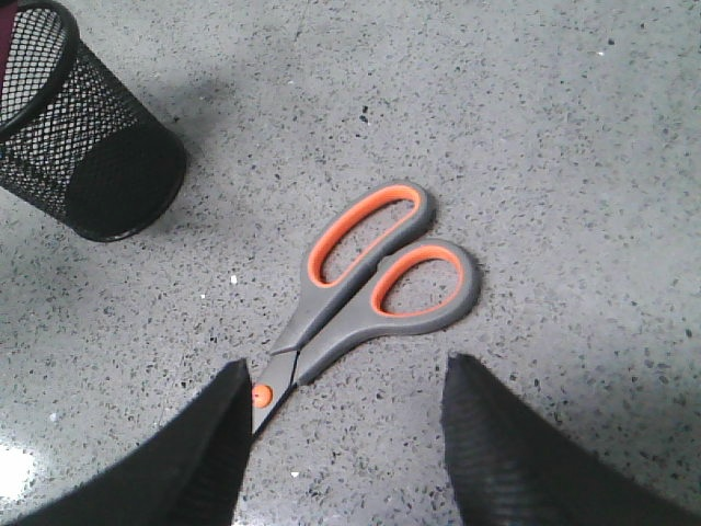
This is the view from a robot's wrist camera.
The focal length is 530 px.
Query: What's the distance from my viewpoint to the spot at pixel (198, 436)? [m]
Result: Close to 0.082 m.
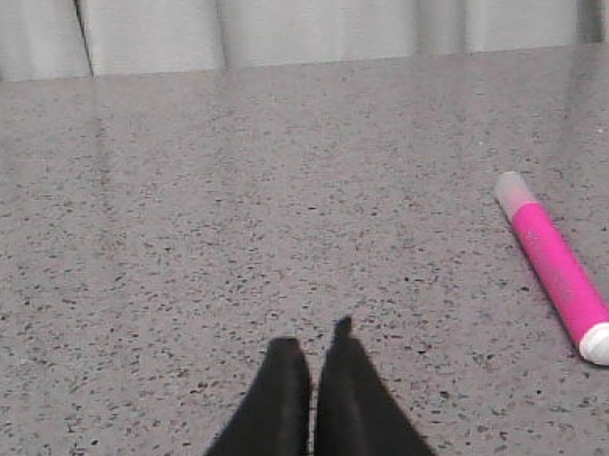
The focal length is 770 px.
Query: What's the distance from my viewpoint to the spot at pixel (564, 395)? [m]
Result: Close to 0.248 m.
